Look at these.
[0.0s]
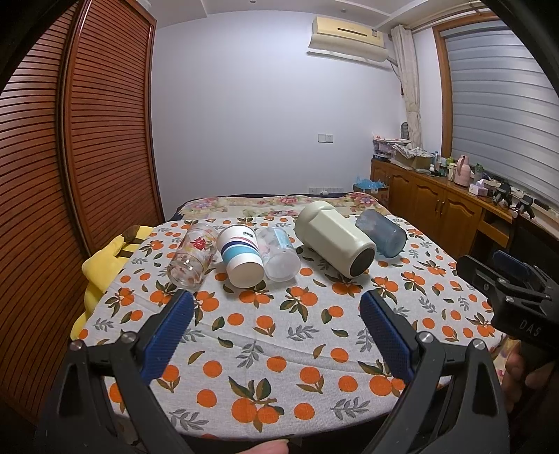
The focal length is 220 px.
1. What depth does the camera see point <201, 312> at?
25.9 cm
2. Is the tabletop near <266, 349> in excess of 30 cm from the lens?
no
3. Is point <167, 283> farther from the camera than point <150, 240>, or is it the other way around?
point <150, 240>
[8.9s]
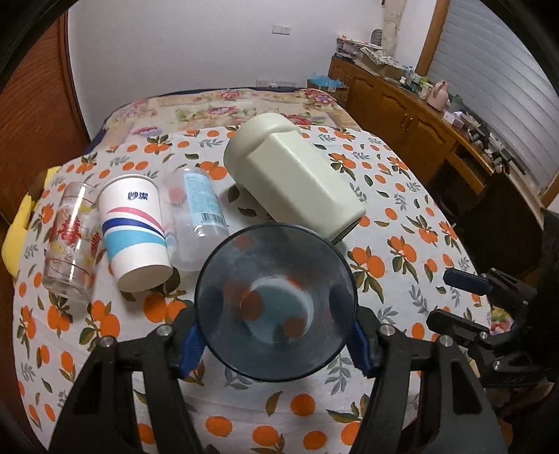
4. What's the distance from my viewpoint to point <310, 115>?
101.0 cm
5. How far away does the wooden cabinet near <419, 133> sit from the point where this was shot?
109.5 cm
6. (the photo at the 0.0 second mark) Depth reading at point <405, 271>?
33.7 cm
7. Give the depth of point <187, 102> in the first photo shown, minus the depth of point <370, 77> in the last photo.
48.4 cm
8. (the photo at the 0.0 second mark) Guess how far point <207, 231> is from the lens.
34.7 cm
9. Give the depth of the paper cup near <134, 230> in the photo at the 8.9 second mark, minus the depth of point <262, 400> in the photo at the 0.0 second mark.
-2.1 cm
